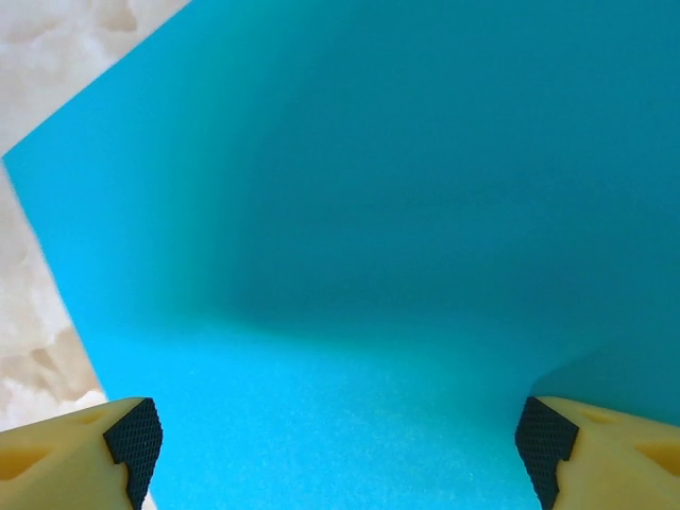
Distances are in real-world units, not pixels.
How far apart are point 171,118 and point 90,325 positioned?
0.075m

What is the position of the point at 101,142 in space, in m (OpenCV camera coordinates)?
(-0.070, -0.034, 0.121)

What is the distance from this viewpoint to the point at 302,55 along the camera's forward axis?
95 millimetres

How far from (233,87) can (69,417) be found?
0.264ft

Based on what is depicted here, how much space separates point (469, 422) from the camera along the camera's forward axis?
0.319 ft

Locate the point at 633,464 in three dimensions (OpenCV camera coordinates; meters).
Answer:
(0.044, 0.031, 0.062)

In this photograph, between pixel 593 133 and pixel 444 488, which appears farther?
pixel 444 488

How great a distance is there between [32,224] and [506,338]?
14.9 centimetres

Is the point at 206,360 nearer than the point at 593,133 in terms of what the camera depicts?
No

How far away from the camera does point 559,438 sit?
3.16 inches

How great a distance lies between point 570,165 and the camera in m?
0.081

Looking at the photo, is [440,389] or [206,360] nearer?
[440,389]

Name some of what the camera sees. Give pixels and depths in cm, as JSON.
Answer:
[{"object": "sheet", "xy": [372, 211], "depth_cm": 9.6}]

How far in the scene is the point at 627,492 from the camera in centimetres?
6.3

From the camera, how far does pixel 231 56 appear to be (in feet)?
0.333

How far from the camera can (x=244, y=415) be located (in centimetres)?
12.0

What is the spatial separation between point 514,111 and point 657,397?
0.210 ft

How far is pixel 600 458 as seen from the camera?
68 millimetres
